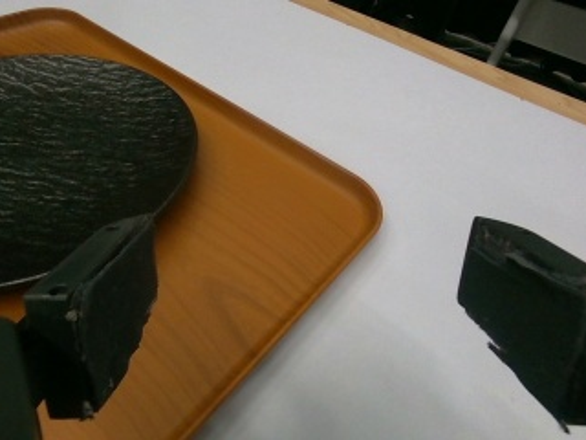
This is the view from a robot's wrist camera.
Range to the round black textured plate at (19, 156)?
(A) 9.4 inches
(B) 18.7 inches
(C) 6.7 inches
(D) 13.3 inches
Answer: A
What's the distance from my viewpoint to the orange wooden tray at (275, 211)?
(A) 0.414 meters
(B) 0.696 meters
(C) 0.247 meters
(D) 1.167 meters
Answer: C
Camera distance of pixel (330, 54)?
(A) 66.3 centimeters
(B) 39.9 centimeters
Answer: B
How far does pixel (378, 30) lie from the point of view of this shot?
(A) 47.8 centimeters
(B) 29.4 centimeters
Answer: A
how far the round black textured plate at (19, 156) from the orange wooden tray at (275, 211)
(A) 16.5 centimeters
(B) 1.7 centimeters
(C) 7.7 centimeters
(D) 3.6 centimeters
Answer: A
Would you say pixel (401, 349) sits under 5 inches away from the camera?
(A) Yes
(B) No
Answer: B
